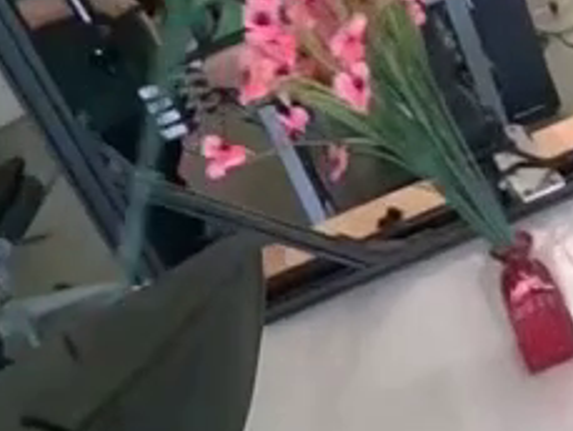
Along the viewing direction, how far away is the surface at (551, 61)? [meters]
3.218 m.
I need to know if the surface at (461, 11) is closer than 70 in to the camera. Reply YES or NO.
NO.
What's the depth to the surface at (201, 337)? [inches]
3.2 in.
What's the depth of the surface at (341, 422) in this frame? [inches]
28.8 in.
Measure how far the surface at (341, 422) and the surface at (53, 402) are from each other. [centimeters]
68.7 cm.
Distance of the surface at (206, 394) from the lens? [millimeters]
85 mm.
